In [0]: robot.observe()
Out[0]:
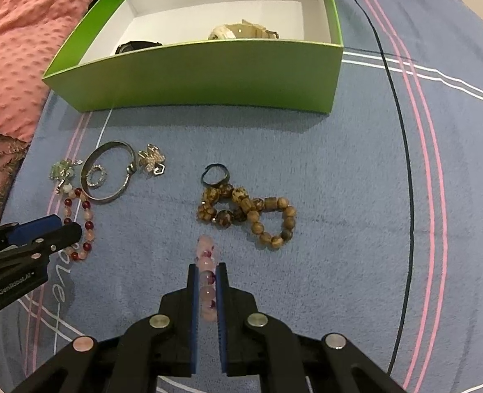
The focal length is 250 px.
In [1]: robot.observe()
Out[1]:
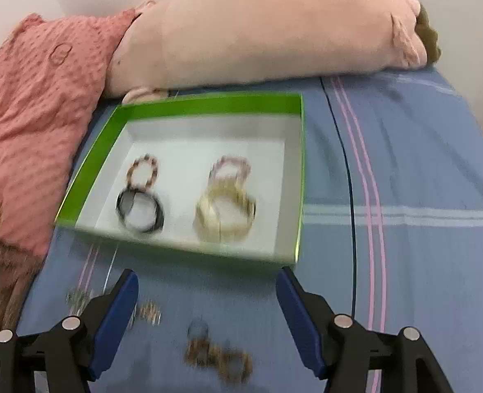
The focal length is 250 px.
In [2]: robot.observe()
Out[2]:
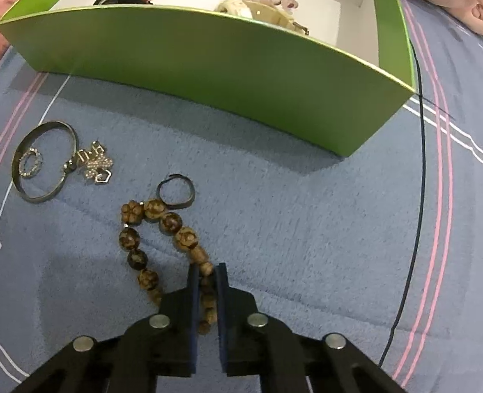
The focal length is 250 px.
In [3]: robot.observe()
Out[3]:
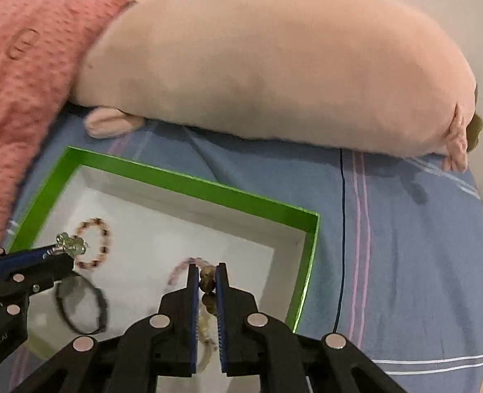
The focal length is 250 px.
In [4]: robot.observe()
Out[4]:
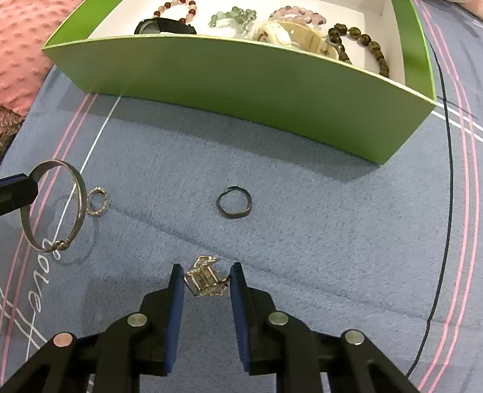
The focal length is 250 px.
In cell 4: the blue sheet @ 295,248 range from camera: 6 inches
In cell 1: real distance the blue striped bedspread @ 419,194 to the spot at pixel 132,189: 15 inches
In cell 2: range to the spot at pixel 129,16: 3 inches
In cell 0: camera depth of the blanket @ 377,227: 6 inches
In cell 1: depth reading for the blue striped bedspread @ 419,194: 11 inches
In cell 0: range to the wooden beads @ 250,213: 7 inches
